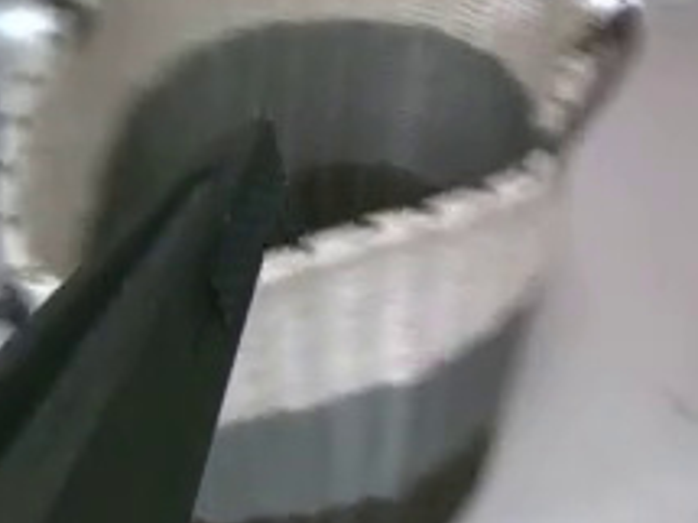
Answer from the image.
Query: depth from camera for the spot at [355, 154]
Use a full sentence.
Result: The distance from the camera to the spot at [355, 154] is 1.041 meters.
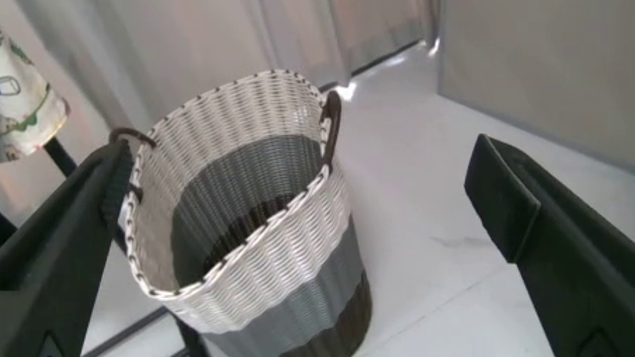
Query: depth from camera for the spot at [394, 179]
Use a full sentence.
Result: The distance from the camera to the spot at [394, 179] is 1.242 meters.
